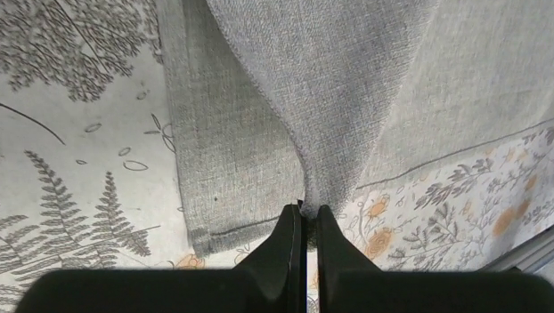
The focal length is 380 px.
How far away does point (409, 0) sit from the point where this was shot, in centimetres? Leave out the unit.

16.2

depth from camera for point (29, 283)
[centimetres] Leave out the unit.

16.7

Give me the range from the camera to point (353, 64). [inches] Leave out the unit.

6.1

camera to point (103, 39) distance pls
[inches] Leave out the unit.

5.6

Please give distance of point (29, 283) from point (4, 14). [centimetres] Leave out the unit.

10.6

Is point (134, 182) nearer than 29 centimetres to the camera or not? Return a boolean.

True

